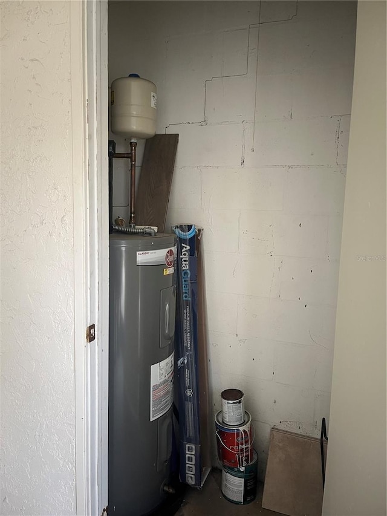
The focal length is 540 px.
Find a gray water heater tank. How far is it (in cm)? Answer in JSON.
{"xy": [139, 371], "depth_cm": 213.5}
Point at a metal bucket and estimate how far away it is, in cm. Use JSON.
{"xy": [240, 482], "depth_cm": 236.7}
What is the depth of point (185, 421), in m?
2.457
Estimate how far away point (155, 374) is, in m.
2.188
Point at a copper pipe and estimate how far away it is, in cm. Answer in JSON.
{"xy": [132, 183], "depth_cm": 240.8}
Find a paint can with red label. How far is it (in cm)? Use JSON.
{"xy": [234, 441], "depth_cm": 236.1}
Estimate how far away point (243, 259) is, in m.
2.448
